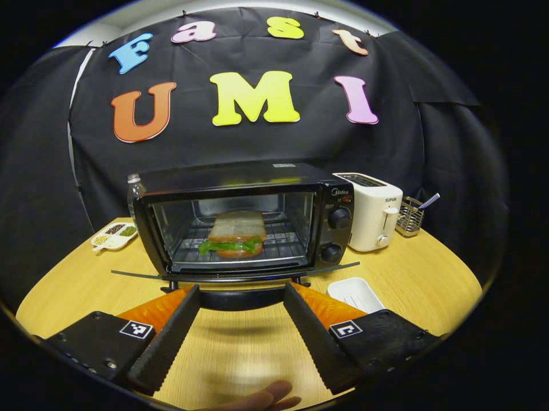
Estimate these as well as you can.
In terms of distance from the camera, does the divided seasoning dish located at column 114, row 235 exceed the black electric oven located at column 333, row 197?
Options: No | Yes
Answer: Yes
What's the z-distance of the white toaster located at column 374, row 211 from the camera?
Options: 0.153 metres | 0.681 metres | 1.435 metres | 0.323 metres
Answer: 0.323 metres
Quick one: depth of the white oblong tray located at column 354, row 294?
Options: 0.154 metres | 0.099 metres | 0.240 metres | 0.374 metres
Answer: 0.240 metres
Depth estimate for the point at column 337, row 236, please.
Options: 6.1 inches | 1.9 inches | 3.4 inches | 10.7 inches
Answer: 10.7 inches
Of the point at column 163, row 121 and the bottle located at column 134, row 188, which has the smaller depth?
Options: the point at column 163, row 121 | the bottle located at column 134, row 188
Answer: the bottle located at column 134, row 188
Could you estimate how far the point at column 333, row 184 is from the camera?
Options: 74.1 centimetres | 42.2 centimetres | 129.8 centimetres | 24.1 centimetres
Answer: 24.1 centimetres
